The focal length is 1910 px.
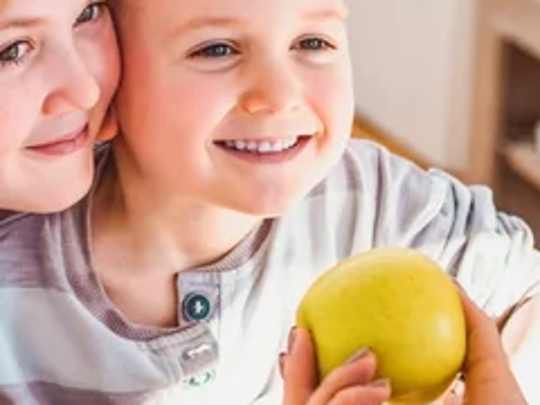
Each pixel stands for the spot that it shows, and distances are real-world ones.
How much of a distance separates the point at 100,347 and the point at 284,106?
0.72 feet

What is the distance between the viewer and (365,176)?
1.51m

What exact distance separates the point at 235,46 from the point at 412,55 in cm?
261

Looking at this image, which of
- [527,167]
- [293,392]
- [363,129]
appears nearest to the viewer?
[293,392]

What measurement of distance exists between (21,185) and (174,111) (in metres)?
0.12

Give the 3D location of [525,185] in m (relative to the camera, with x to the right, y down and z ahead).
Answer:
(0.48, -0.03, 3.60)

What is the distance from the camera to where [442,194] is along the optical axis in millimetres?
1512

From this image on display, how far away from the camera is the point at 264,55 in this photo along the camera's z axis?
4.38 ft

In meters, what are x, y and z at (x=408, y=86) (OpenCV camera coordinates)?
(0.29, -0.24, 3.97)

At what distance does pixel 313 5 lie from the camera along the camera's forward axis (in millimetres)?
1350

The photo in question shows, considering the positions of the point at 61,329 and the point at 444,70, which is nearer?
the point at 61,329

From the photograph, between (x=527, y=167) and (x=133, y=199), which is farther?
(x=527, y=167)

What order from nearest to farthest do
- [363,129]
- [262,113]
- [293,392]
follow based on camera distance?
[293,392] < [262,113] < [363,129]

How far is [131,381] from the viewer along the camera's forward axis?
4.48 ft

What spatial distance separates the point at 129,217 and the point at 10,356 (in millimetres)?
136

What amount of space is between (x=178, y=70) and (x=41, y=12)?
11 cm

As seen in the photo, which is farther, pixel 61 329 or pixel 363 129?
pixel 363 129

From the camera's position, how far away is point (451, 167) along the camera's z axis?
3.78m

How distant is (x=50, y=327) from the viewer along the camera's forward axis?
4.47 ft

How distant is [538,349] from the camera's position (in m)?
1.41

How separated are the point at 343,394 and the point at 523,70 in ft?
8.30

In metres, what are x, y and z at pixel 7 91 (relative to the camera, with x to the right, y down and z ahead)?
(-0.18, -0.08, 1.28)

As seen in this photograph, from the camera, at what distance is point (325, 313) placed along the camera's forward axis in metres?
1.13
